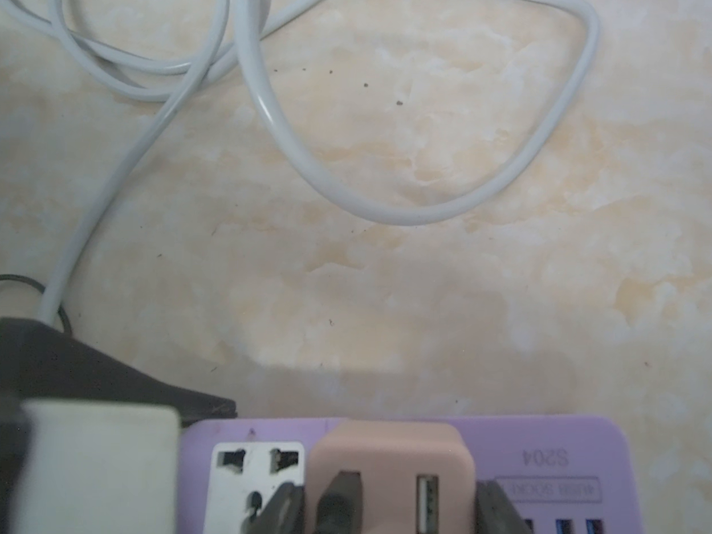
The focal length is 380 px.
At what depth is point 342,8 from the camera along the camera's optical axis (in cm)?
22.9

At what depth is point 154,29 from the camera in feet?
0.81

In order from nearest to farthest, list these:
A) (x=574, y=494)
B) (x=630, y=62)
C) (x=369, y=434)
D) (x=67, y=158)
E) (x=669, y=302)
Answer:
(x=369, y=434) < (x=574, y=494) < (x=669, y=302) < (x=630, y=62) < (x=67, y=158)

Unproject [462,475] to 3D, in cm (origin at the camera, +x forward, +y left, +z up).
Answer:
(8.0, -2.3, -4.1)

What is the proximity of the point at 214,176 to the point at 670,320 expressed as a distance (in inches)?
8.84

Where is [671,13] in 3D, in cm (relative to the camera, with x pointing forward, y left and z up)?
(19.4, -17.3, 13.0)

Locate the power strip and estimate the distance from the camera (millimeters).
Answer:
(556, 456), 113 millimeters

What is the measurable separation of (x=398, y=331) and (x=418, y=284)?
0.02 meters

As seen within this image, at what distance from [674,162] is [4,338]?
25.8cm

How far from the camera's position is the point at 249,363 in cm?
17.6

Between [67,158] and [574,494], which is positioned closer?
[574,494]

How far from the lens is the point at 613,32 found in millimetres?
197

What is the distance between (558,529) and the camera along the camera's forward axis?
4.25 inches

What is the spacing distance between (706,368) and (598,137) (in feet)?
0.35

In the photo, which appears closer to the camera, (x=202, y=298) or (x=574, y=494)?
(x=574, y=494)

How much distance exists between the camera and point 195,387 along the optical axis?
0.18 m

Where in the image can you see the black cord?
(333,520)

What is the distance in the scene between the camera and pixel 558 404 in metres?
0.15

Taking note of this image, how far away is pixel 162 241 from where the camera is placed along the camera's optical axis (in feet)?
0.66
